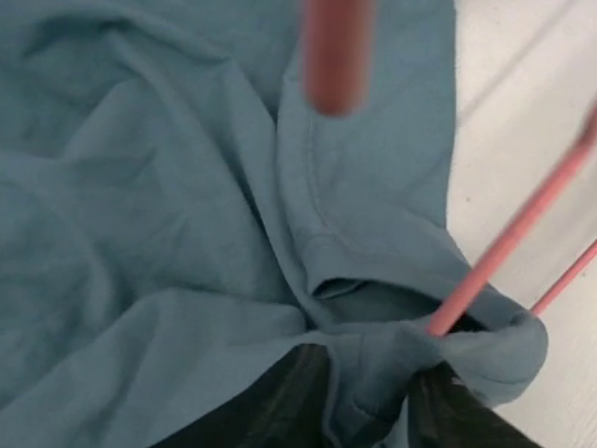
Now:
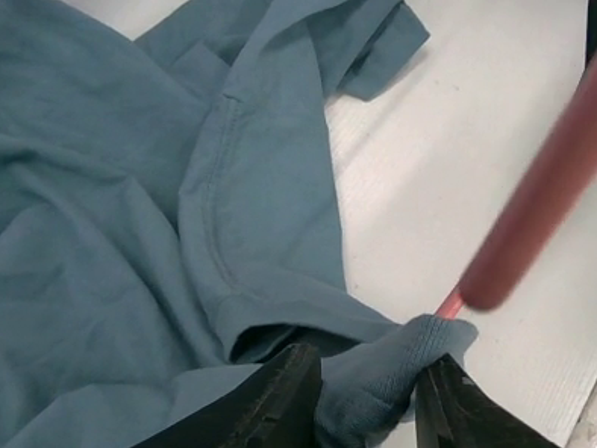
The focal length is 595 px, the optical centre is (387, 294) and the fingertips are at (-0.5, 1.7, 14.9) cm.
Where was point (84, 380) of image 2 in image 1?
[171, 279]
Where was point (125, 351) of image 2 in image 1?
[213, 255]
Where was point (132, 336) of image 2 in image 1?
[222, 240]
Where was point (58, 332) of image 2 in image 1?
[148, 224]
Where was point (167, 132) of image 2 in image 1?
[273, 4]
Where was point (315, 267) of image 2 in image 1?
[417, 195]
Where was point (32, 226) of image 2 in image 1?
[126, 104]
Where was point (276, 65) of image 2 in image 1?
out of view
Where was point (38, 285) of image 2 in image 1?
[130, 171]
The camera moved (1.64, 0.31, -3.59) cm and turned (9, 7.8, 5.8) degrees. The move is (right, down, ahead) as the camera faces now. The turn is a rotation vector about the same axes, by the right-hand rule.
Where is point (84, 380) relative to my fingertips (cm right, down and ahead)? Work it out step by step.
In image 1: (171, 279)
Lens distortion: small, but there's too little parallax to triangulate reliably
Depth by eye ≈ 29.4 cm
Right of the camera ≈ -15.2 cm
Down from the camera ≈ 4.3 cm
Offset = (right, down, depth) - fingertips = (-15.2, 4.3, 29.4) - (-0.5, 1.7, 14.9) = (-14.7, 2.6, 14.5) cm
If I closed now, would that point be between the fingertips? no
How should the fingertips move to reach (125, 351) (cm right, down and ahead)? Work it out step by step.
In image 1: (213, 255)
Lens distortion: too large to triangulate
Depth by eye ≈ 30.6 cm
Right of the camera = (x - centre x) × depth / focal length = (125 - 387) × 30.6 / 595 = -13.5 cm
Down from the camera = (y - centre y) × depth / focal length = (351 - 294) × 30.6 / 595 = 2.9 cm
Offset = (right, down, depth) - fingertips = (-13.5, 2.9, 30.6) - (-0.5, 1.7, 14.9) = (-13.0, 1.2, 15.7) cm
If I closed now, would that point be between the fingertips? no
